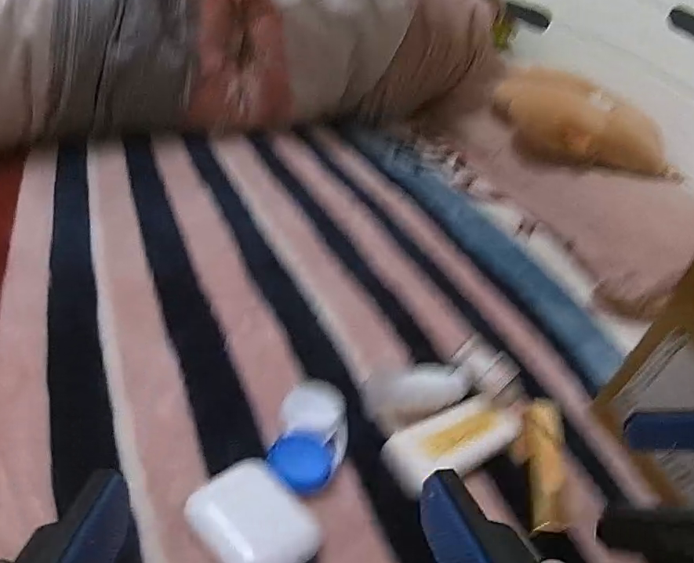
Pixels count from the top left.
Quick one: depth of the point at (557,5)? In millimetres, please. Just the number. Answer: 890
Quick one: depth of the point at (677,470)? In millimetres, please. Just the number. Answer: 240
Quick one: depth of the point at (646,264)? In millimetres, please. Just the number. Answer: 418
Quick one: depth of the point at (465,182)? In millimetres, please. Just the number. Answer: 588
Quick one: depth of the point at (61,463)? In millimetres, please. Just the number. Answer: 176
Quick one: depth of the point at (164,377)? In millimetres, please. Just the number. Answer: 235
